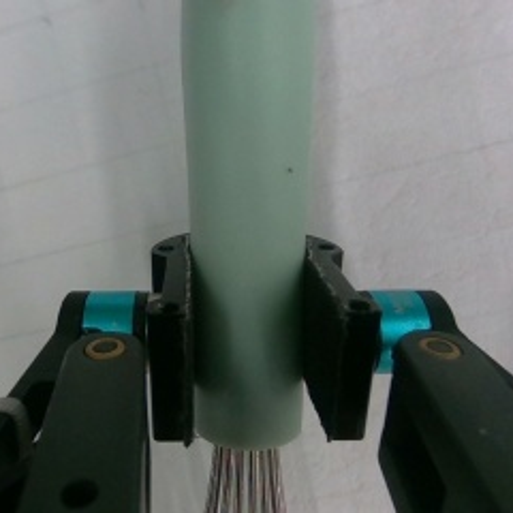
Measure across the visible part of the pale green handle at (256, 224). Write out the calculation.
Real size ≈ 1.9 cm
Edges: (191, 224), (304, 224)
Apparent size = 304 − 191 = 113 px
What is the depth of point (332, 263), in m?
0.078
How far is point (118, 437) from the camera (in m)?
0.050
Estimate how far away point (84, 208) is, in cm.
12.1
